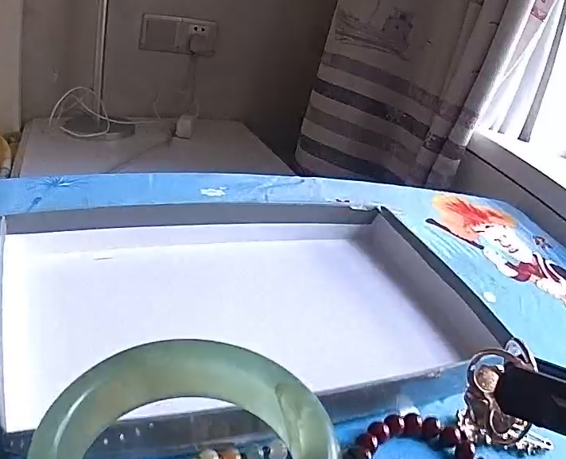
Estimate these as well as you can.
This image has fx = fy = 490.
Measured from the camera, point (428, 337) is thirty-one centimetres away.
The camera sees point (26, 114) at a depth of ninety-seven centimetres.
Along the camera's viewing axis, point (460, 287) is thirty-three centimetres out.
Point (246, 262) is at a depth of thirty-three centimetres.
